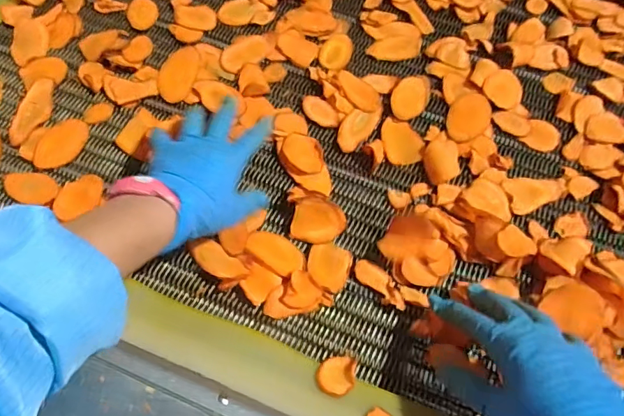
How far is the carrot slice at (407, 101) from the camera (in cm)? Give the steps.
Endpoints: (409, 76), (409, 120)
True size ≈ 5.0 cm
Size in pixels = 120 - 76 = 44 px
Focal length ≈ 450 px
Depth = focal length × true size / size in pixels = 450 × 5.0 / 44 = 51.1 cm
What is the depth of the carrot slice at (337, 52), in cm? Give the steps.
Endpoints: (336, 33), (336, 70)
True size ≈ 4.5 cm
Size in pixels = 70 - 33 = 37 px
Depth = focal length × true size / size in pixels = 450 × 4.5 / 37 = 54.7 cm
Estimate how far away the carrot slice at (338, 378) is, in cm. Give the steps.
Endpoints: (315, 377), (356, 377)
True size ≈ 3.3 cm
Size in pixels = 356 - 315 = 41 px
Depth = focal length × true size / size in pixels = 450 × 3.3 / 41 = 36.2 cm
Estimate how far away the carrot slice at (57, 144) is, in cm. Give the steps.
Endpoints: (79, 119), (41, 169)
True size ≈ 6.5 cm
Size in pixels = √((79 - 41)² + (169 - 119)²) = 63 px
Depth = focal length × true size / size in pixels = 450 × 6.5 / 63 = 46.4 cm
